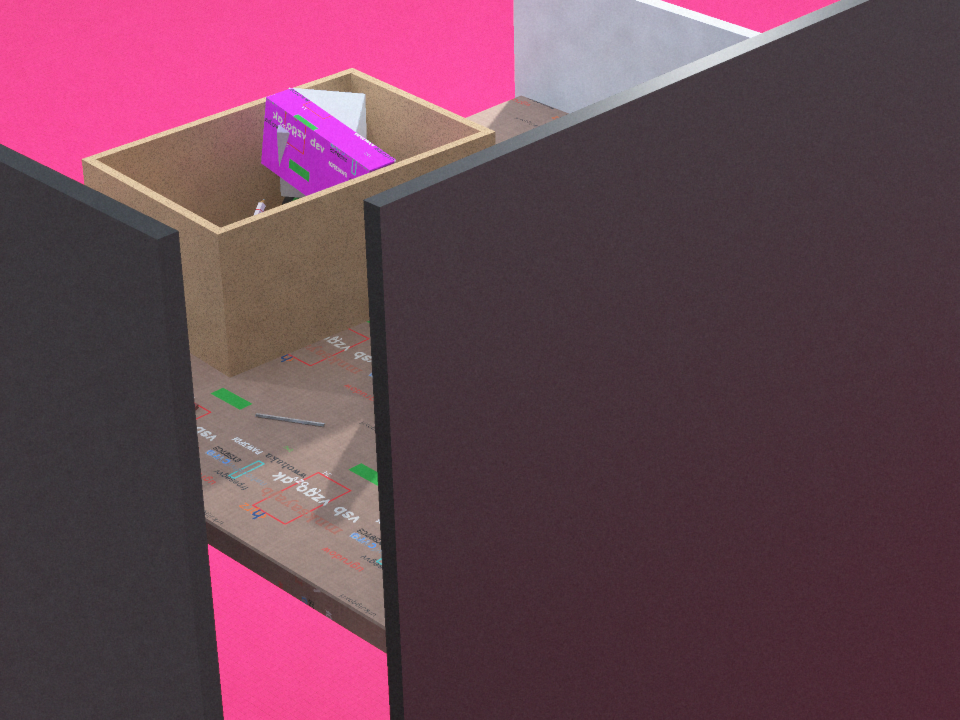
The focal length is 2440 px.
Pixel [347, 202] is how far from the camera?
Approx. 2.62 m
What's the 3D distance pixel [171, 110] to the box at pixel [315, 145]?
Approx. 2.68 m
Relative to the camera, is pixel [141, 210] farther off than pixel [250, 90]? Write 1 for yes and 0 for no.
0
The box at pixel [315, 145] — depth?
Approx. 2.70 m
